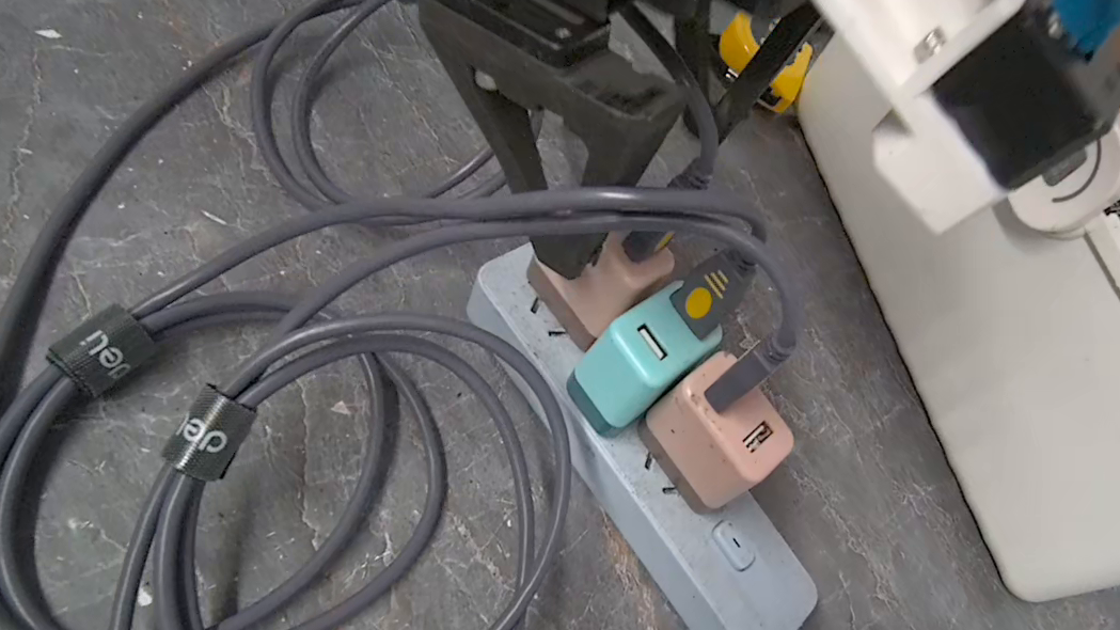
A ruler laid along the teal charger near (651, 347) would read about 2.4 in.
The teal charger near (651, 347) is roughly 1.1 in across.
